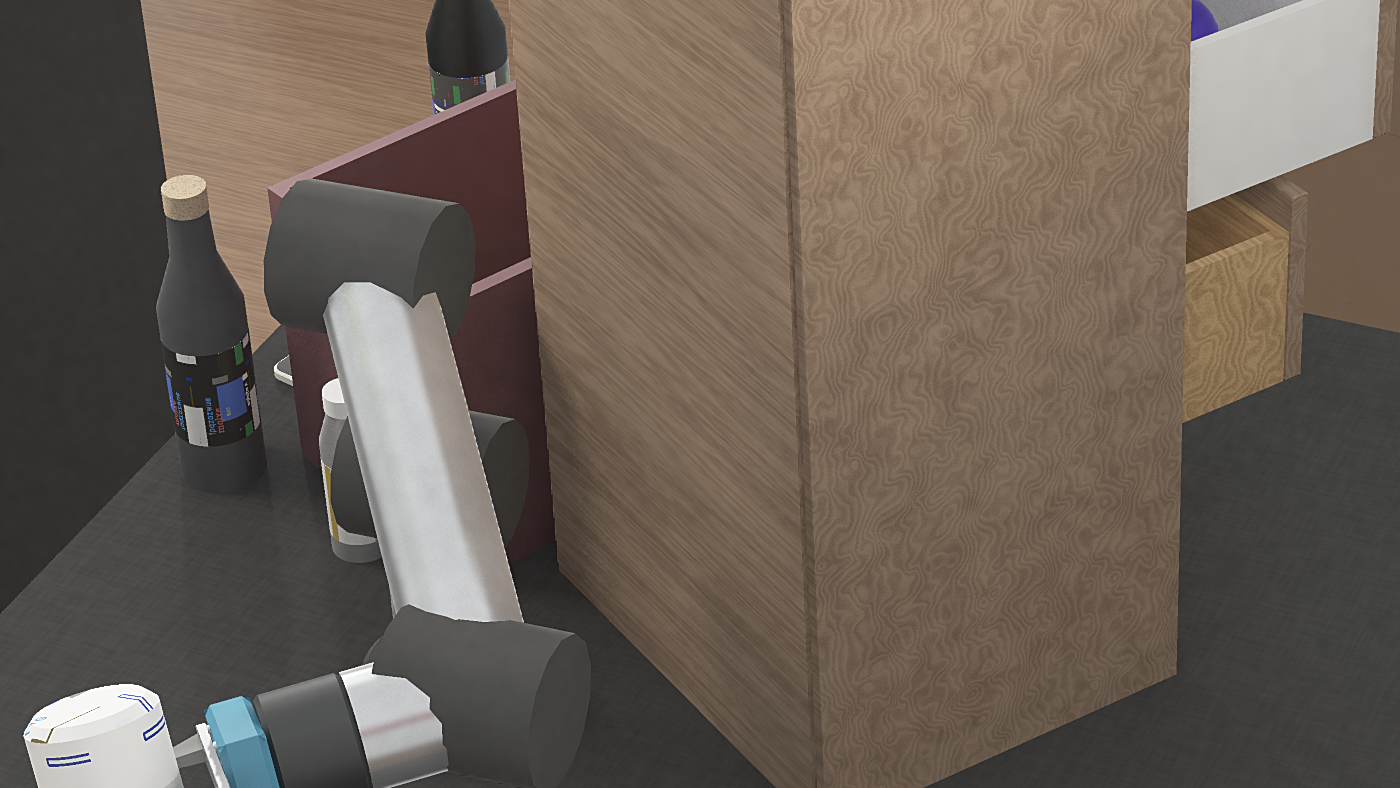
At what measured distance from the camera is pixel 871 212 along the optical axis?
225.1 centimetres

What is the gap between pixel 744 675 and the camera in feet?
8.194

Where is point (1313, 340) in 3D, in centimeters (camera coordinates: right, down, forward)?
(43.7, -3.8, 288.5)

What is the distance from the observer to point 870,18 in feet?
7.159

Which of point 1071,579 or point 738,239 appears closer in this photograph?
point 738,239

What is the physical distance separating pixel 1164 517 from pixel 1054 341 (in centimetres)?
18.5

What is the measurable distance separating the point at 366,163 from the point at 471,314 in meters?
0.196

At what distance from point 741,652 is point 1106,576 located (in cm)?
23.1

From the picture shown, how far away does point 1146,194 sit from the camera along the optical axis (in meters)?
2.361

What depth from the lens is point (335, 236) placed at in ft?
7.598

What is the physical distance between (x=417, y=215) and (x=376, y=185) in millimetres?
443

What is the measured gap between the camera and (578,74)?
7.900ft

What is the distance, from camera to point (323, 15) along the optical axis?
192.69 inches

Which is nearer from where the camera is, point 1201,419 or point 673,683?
point 673,683

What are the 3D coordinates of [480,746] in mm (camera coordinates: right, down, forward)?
(-117, 188, 2164)

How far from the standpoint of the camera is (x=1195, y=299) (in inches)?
97.15
